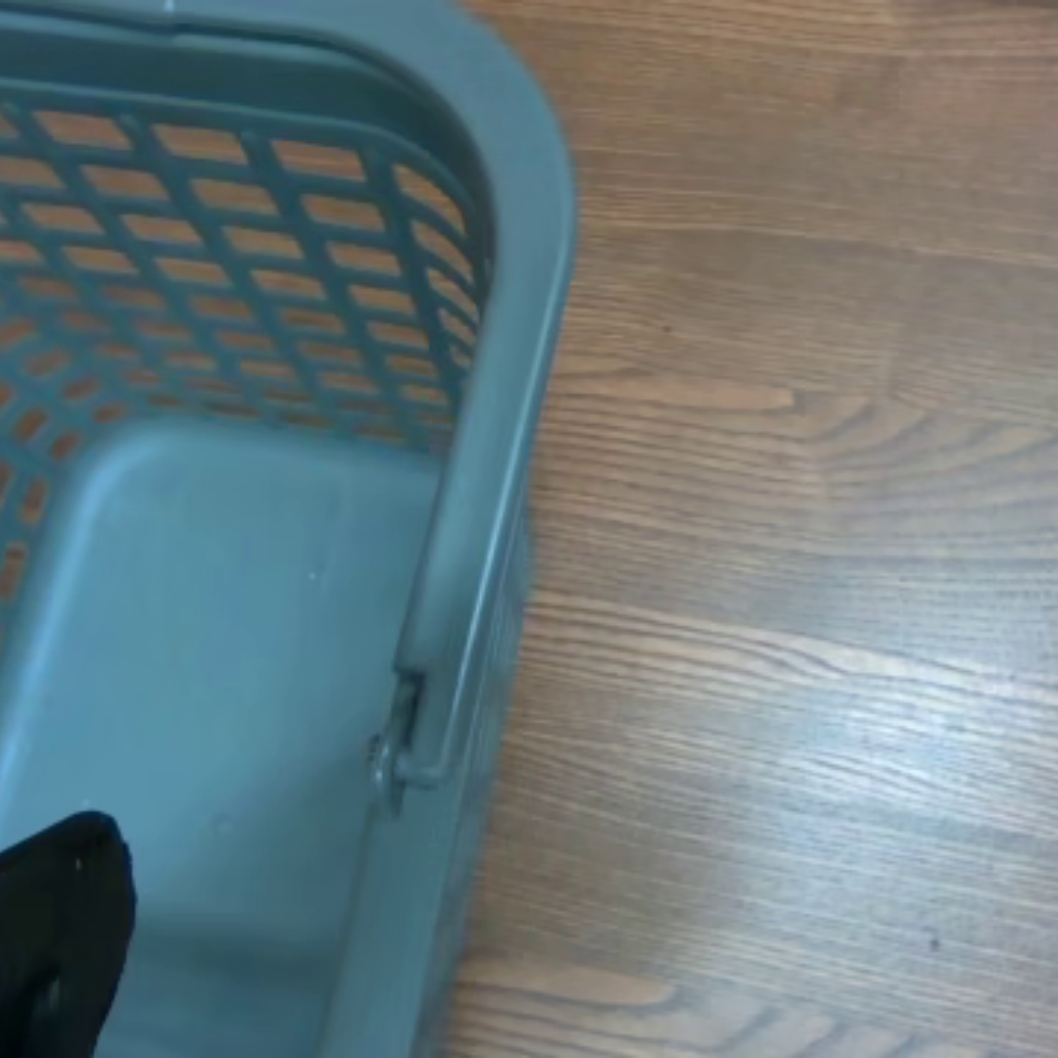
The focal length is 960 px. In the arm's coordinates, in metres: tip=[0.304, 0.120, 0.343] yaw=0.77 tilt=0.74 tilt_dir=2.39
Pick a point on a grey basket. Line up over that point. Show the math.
Grey basket: pixel (124, 254)
Spot straight below the gripper: (652, 821)
Gap right in the picture ≈ -0.175 m
Gap up in the picture ≈ 0.181 m
Picture right, in the arm's axes = (cos(yaw), sin(yaw)) = (cos(0.77), sin(0.77)) = (0.718, 0.696)
Picture up, in the arm's axes = (-sin(yaw), cos(yaw)) = (-0.696, 0.718)
Move = gap right × picture right + gap up × picture up = -0.175 × (0.718, 0.696) + 0.181 × (-0.696, 0.718) = (-0.252, 0.008) m
Goal = tip + move = (0.304, 0.120) + (-0.252, 0.008) = (0.052, 0.128) m
Distance to move = √((-0.252)² + 0.008²) = 0.252 m
Lined up before the move (within 0.02 m)? 0.252 ≥ 0.02, so no
